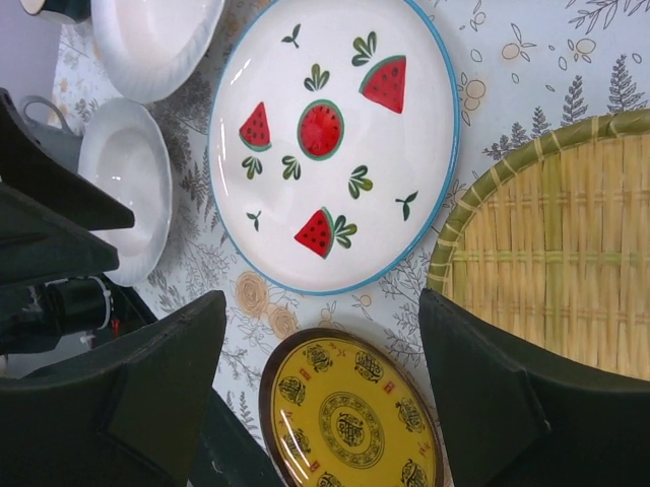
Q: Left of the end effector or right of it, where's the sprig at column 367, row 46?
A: Right.
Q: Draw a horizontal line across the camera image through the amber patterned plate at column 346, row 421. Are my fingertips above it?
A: Yes.
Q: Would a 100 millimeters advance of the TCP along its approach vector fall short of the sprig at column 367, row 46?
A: Yes.
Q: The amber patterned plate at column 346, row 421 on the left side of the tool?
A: No.
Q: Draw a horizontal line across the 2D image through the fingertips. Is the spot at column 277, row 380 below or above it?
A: Below.
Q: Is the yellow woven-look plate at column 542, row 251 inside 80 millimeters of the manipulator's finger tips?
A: No.
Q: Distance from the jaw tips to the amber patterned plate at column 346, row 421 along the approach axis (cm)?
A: 0.7 centimeters.
